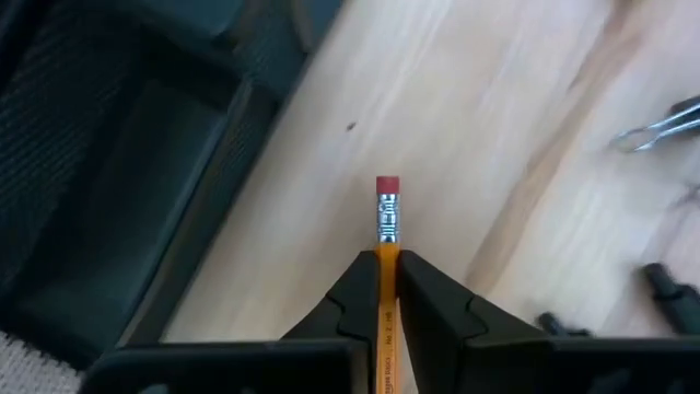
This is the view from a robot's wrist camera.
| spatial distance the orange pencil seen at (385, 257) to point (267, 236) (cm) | 4.1 |
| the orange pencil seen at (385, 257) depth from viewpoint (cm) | 9.8 |
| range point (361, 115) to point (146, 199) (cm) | 7.4 |
